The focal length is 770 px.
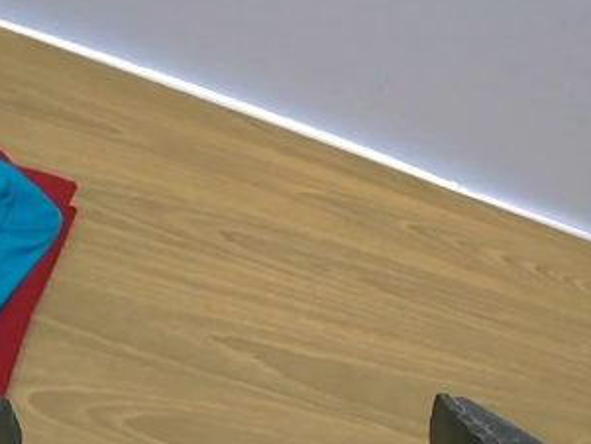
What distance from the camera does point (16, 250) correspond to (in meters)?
0.45

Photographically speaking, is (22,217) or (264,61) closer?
(22,217)

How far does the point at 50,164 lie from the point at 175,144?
0.341ft

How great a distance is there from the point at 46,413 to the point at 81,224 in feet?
0.48

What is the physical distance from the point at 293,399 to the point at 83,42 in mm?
345

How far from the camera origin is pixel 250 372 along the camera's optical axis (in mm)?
496

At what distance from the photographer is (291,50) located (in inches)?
25.16

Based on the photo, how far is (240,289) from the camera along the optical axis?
1.767 feet

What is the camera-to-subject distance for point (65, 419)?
423 mm

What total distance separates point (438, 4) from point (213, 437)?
36.4cm

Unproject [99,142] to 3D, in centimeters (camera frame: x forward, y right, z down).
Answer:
(57.6, -14.6, -5.8)

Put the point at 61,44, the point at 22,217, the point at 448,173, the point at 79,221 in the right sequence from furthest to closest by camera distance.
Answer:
the point at 448,173
the point at 61,44
the point at 79,221
the point at 22,217

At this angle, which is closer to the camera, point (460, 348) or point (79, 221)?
point (79, 221)

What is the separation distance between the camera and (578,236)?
74.7 cm

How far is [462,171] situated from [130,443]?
0.42 meters

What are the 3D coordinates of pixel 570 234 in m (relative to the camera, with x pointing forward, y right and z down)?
(0.743, 0.258, 0.014)

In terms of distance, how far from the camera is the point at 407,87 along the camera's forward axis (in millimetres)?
660

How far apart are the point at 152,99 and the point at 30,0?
11.9 cm

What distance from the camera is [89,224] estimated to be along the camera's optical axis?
0.52 m

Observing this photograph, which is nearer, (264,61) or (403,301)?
(403,301)

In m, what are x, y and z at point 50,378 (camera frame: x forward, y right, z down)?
(0.436, -0.144, 0.091)

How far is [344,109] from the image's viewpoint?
67.7 centimetres

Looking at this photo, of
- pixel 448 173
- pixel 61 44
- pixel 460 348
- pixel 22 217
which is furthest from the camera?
pixel 448 173
